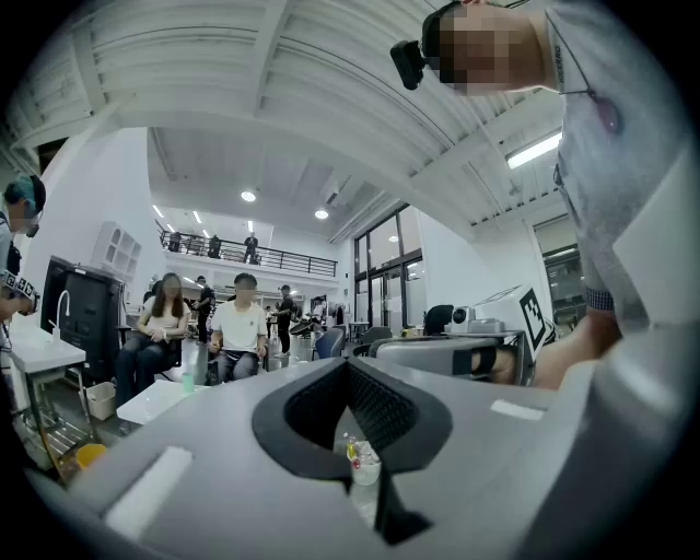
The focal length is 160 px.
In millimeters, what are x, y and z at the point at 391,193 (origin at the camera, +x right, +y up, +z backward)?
(547, 1021, -1848)

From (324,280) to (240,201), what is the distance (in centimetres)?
498.9

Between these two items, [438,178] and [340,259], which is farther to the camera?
[340,259]

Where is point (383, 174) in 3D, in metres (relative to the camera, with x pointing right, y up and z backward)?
(0.396, 1.090, -1.570)

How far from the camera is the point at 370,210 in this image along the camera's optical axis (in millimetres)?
5865

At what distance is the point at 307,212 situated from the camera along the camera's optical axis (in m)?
7.328

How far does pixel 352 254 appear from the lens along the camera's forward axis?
23.664ft

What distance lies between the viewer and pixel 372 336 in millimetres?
2215

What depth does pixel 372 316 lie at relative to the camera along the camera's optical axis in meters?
5.740

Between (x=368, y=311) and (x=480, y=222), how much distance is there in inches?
176.26

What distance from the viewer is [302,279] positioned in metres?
6.860

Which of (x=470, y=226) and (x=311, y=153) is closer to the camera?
(x=311, y=153)

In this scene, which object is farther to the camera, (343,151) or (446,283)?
(446,283)

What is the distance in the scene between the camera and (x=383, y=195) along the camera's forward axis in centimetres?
499.5

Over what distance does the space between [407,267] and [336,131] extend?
4.133 metres

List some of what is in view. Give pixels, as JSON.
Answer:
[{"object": "green cup", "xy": [187, 381]}]

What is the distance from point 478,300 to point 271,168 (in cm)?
695.6

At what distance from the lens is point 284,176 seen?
5.240 metres
